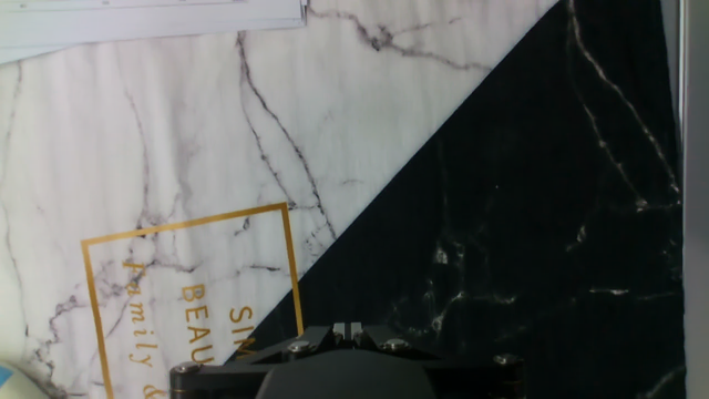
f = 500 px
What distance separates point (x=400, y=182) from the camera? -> Approx. 0.419 m.
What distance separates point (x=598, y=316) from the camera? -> Approx. 0.433 m.
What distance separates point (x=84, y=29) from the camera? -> Approx. 0.403 m.
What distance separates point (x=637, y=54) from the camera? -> Approx. 0.410 m.
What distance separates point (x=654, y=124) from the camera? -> Approx. 0.416 m.
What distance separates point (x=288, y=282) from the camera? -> Approx. 0.426 m.
